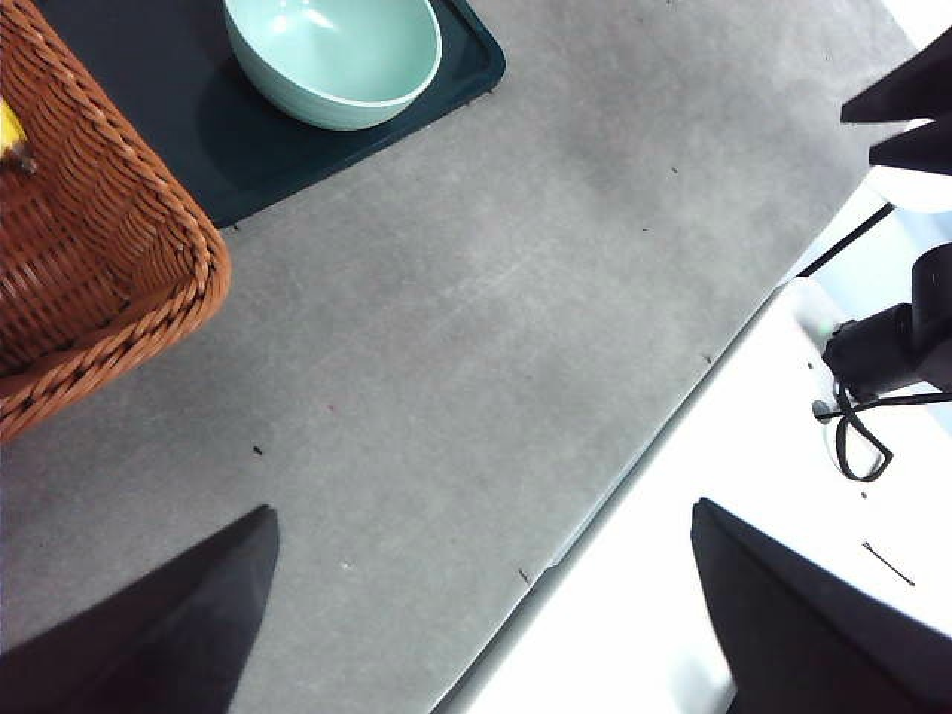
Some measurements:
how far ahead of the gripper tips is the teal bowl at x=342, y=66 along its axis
355 mm
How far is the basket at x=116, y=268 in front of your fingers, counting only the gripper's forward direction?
209 mm
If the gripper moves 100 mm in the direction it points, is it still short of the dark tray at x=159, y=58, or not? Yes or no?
yes
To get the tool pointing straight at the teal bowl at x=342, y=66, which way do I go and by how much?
left: 91 mm, up: 94 mm
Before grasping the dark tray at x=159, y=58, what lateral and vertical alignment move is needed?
left: 182 mm, up: 95 mm
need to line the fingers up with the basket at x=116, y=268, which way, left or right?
left
